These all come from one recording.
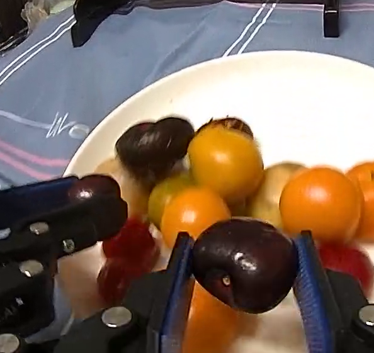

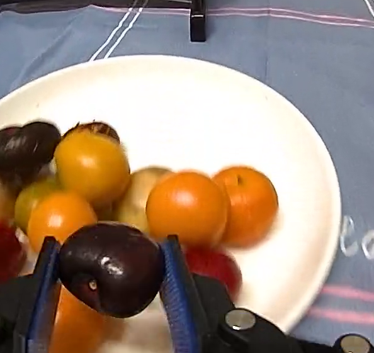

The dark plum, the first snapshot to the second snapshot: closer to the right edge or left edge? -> left edge
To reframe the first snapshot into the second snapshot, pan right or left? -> right
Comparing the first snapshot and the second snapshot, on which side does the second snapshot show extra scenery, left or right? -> right
